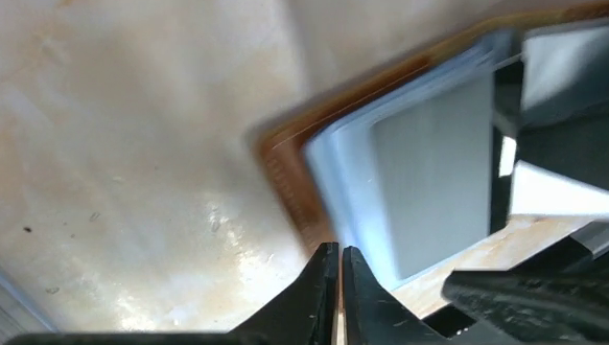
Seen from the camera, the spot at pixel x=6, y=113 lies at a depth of 0.101 m.
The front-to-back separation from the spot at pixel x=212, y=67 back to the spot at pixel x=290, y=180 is 0.030 m.
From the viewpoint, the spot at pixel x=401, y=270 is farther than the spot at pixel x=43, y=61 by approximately 0.086 m.
